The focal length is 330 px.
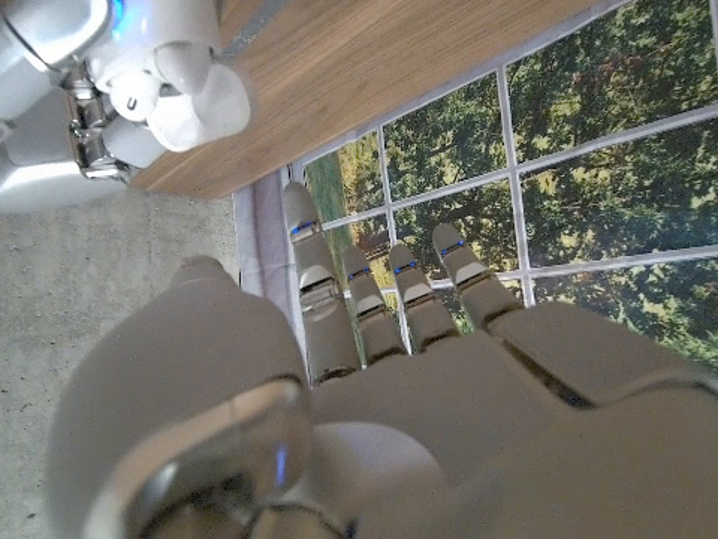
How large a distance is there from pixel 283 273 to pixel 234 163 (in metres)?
0.230

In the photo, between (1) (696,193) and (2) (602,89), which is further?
(2) (602,89)

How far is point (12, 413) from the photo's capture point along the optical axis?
570 millimetres

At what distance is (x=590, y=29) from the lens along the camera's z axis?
0.391 metres

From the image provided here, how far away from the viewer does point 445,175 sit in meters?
0.506

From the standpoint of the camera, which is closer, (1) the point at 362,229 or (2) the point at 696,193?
(2) the point at 696,193

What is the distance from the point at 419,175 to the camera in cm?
53.1

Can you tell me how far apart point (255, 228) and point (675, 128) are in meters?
0.722

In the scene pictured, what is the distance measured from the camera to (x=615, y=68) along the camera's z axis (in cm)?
38.0

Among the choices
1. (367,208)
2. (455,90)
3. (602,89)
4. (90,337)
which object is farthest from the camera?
(90,337)

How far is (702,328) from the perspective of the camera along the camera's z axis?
35.6cm

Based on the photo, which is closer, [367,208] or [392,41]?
[392,41]

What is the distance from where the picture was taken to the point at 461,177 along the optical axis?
1.611 ft

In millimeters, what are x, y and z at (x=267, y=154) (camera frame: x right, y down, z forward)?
(-181, -206, 654)

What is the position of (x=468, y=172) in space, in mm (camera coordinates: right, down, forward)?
(157, -127, 485)

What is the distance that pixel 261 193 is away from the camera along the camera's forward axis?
30.21 inches

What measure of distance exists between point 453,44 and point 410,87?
8.7cm

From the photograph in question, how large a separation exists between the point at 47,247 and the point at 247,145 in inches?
17.11

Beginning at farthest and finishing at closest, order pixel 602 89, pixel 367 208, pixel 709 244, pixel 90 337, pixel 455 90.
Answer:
pixel 90 337 > pixel 367 208 > pixel 455 90 > pixel 602 89 > pixel 709 244

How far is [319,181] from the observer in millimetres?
656

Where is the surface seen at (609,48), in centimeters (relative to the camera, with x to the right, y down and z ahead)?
(27.8, -22.5, 38.2)

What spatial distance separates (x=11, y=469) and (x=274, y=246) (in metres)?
0.588

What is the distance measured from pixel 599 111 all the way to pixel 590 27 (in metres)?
0.087
